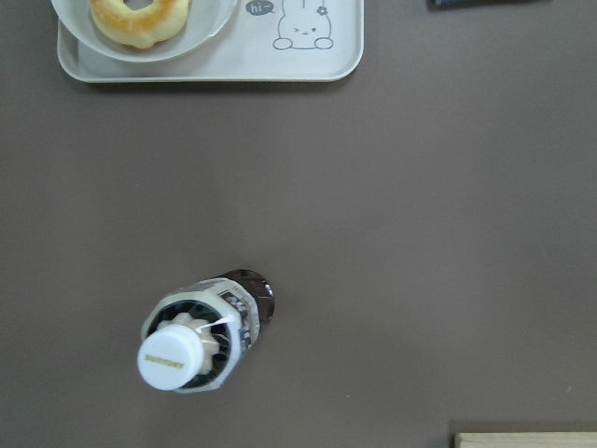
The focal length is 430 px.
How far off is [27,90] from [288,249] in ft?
1.049

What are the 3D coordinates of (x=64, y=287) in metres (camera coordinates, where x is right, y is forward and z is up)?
(-0.238, 0.437, -0.066)

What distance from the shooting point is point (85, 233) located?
43.9cm

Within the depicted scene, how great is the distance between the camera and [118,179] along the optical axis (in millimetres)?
439

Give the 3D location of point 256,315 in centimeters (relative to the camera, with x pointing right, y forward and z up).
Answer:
(-3.2, 31.8, -6.9)

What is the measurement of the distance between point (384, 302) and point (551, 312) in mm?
159

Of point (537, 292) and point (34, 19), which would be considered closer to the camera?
point (537, 292)

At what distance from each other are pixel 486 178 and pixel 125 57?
374mm

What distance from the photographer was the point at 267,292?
409 millimetres

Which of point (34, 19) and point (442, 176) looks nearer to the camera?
point (442, 176)

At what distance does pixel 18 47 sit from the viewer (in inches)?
17.75

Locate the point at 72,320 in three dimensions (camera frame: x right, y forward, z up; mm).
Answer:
(-230, 436, -99)

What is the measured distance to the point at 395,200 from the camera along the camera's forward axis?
0.424 m

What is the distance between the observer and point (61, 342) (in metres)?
0.435

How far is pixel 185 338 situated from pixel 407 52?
0.350 metres

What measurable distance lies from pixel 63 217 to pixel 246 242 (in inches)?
7.49

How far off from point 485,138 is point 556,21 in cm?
13.7

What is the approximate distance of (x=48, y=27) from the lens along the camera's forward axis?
45.0 cm

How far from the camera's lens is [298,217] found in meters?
0.428

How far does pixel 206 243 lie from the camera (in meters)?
0.432

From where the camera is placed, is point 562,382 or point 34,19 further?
point 34,19
